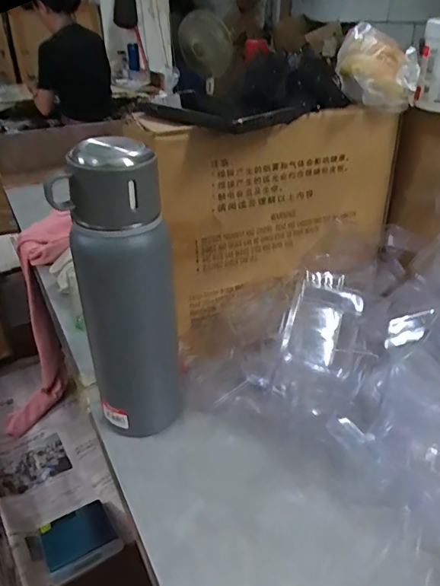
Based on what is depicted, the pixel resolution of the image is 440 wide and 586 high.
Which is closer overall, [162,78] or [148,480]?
[148,480]

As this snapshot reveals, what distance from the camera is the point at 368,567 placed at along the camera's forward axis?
348 mm

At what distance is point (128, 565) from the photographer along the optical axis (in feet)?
2.228

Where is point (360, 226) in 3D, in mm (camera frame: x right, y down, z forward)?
(169, -80, 553)

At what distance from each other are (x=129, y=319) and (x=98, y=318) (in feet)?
0.090

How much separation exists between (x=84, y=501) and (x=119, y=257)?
0.600m

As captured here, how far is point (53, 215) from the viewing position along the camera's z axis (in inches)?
34.47

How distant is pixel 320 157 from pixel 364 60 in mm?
98

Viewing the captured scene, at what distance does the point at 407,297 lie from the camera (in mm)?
482

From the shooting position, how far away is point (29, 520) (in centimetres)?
76.4

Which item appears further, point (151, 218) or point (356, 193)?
point (356, 193)

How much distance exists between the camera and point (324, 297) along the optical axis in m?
0.487

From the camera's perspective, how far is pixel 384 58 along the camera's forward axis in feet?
1.468

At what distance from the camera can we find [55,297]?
2.384 feet

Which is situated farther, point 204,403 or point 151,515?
point 204,403

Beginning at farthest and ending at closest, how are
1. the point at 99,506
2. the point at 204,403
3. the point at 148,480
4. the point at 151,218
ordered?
the point at 99,506 > the point at 204,403 > the point at 148,480 > the point at 151,218

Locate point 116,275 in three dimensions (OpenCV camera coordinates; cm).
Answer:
(-8.8, -1.5, 38.7)

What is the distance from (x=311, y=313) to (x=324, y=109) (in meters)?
0.207

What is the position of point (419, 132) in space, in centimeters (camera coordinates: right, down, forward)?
(21.7, -17.4, 49.7)

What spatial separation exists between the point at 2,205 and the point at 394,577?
2.038 metres

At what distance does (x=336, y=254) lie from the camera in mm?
561

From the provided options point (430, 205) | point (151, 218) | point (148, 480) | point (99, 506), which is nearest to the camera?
point (151, 218)

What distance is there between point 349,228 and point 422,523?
1.047 feet
